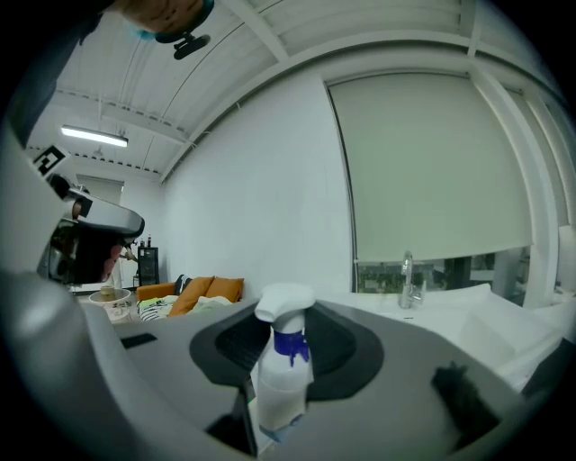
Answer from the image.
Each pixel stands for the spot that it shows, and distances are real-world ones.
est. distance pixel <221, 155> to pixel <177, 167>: 72.0 inches
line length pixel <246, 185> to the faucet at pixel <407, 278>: 45.4 inches
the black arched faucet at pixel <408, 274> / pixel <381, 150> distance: black arched faucet not found
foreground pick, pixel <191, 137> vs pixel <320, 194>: pixel <320, 194>
